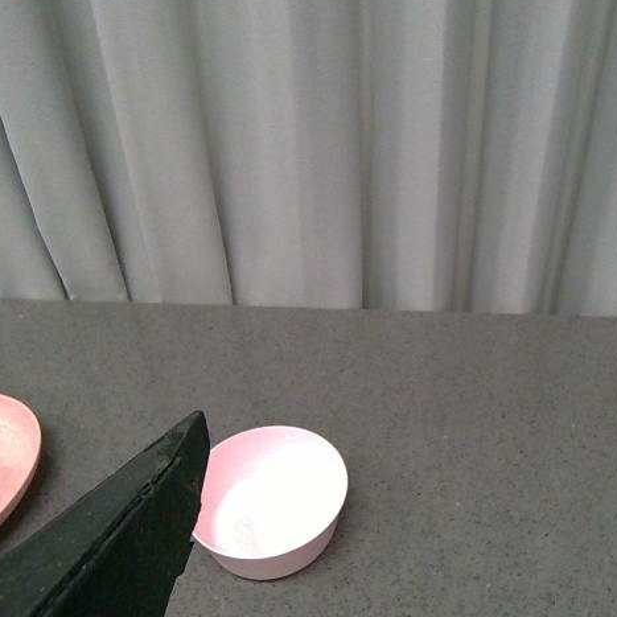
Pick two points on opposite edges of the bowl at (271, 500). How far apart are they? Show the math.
Actual size ~ 12.3 cm
Edge pixels: (253, 579), (290, 426)
Apparent size = sqrt((290 - 253)**2 + (579 - 426)**2) = 157 px
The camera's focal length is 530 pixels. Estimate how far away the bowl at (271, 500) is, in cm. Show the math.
Depth = focal length * actual size / apparent size = 530 * 12.3 / 157 = 41.5 cm
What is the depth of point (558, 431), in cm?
50.7
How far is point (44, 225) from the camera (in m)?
0.634
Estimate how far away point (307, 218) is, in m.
0.635
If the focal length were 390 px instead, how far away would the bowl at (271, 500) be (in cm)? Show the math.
Depth = focal length * actual size / apparent size = 390 * 12.3 / 157 = 30.6 cm
